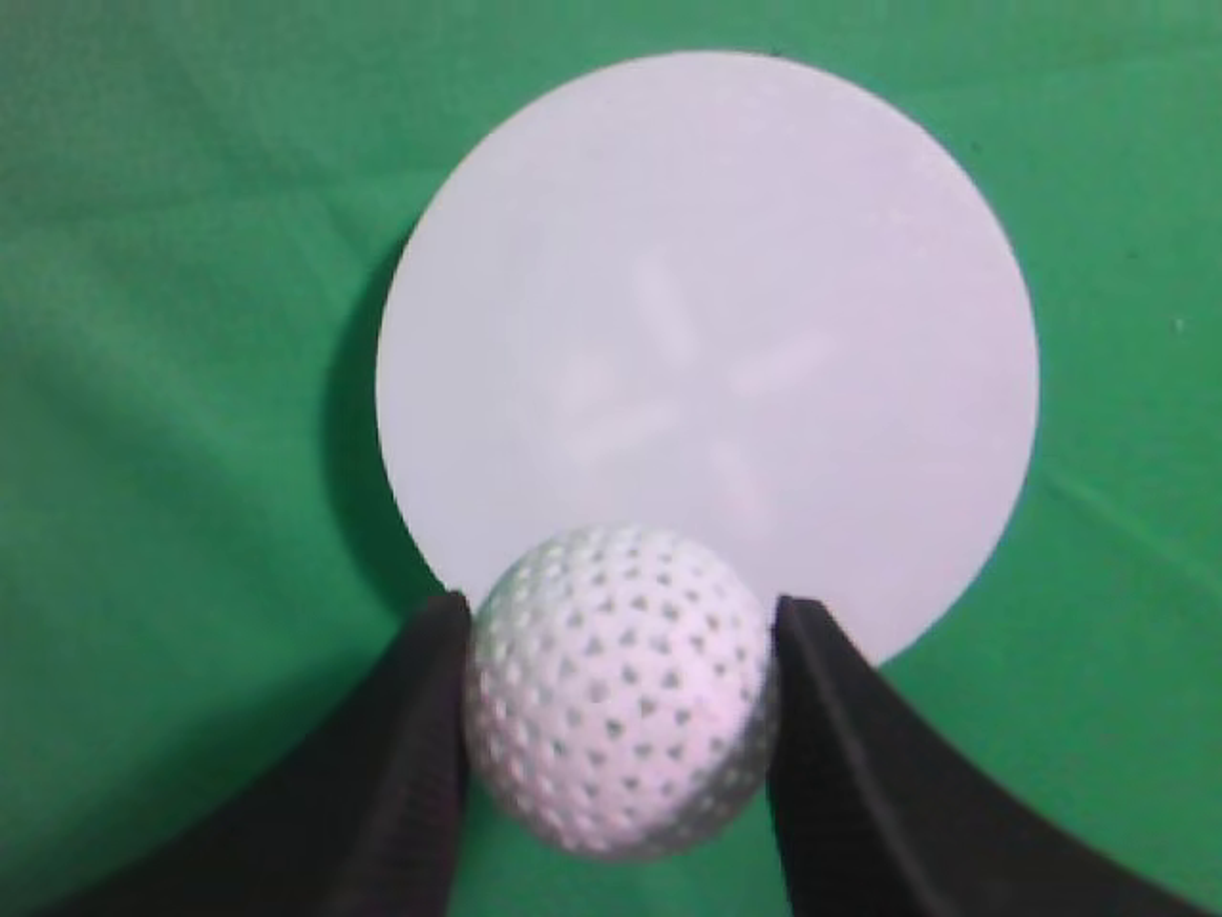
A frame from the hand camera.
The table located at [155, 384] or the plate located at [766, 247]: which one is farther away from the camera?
the table
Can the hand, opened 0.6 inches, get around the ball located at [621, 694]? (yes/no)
no
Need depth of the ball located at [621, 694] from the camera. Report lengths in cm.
~10.0 centimetres
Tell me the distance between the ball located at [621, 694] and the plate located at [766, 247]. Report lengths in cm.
~9.8 centimetres
